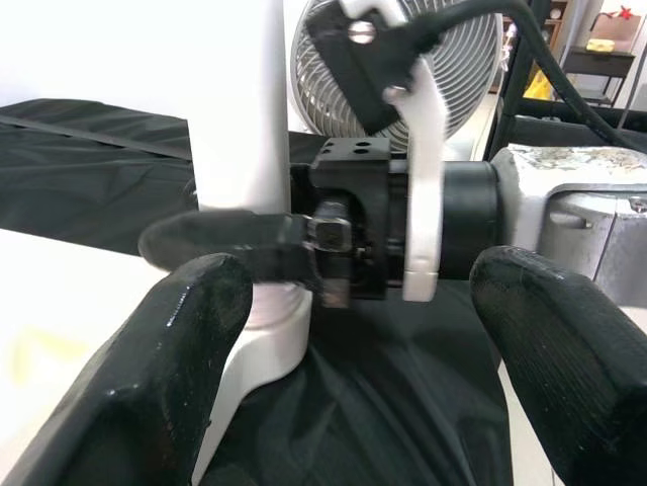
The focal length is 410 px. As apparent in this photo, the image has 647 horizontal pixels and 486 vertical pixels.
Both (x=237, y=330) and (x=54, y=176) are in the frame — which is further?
(x=54, y=176)

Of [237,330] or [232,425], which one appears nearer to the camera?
[237,330]

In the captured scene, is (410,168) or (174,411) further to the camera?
(410,168)

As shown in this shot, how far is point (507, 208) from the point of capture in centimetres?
12.9

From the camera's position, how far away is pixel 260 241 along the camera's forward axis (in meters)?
0.13

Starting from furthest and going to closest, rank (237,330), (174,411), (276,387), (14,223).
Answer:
(14,223) > (276,387) > (237,330) > (174,411)

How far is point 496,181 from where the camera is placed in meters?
0.14

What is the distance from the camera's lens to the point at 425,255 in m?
0.14

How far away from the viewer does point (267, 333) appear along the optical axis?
6.86 inches

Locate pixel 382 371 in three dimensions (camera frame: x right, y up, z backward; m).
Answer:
(0.025, -0.060, -0.193)

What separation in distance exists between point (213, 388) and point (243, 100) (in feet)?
0.30

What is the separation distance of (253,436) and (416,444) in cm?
6.6

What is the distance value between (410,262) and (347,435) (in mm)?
81

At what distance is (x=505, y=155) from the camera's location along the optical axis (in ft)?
0.47

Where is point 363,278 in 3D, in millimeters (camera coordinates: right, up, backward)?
(13, -13, -151)

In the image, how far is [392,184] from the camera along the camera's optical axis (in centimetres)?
13.8

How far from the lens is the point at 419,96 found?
11.8 centimetres

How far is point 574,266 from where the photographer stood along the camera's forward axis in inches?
4.85

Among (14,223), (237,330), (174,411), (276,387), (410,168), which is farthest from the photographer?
(14,223)

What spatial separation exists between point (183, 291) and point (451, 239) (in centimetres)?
9.4

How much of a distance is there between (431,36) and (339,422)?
0.479ft

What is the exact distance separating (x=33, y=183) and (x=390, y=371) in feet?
1.06

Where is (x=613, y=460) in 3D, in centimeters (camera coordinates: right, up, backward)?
(4.2, -3.2, -6.0)
